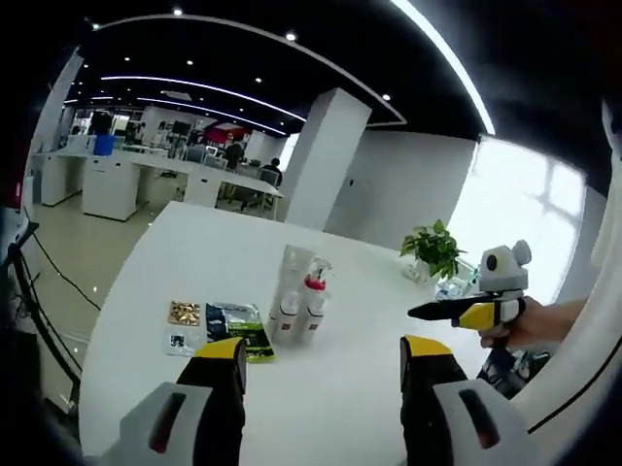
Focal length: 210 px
Depth order question: does the potted plant at (434, 250) come after the surface at (381, 316) going away from the camera? Return a boolean.
Answer: true
How much more remote from the camera is the white table at (219, 247) than the red collar at (315, 283) in millimeters? Leave out the unit.
Answer: 247
Which has the larger depth value, the surface at (149, 179) or the green-black packet at (243, 328)?
Answer: surface at (149, 179)
how much farther is the surface at (349, 158) compared to the surface at (198, 286)
Use millimeters. Leave out the unit.
Answer: 2470
Camera-wise, the surface at (354, 257) or the small white bottle at (284, 316), which is closer?
Answer: small white bottle at (284, 316)
Estimate the camera's range to the surface at (161, 320). Use millimeters. Leave out the unit.
Answer: 274
In three-dimensional space, how far apart are the potted plant at (434, 250) and the red collar at (315, 283) in millimeters? Leave out the unit.
Answer: 886
